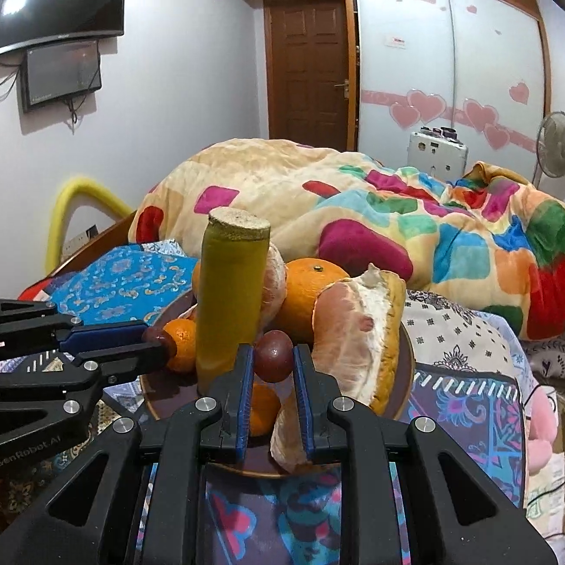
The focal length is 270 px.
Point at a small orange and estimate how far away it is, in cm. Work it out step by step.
Location: (182, 343)
Edge pixels: (179, 317), (179, 373)
Span in the image = 373 - 317 = 56 px
True span ~ 3.7 cm
Depth = focal length * true span / span in the image = 270 * 3.7 / 56 = 17.8 cm
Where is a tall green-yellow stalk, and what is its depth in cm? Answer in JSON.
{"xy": [230, 300], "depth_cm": 13.3}
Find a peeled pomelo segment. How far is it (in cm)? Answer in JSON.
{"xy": [358, 335], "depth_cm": 12.0}
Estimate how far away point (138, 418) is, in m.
0.154
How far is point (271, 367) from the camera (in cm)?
11.3
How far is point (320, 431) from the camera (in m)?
0.071
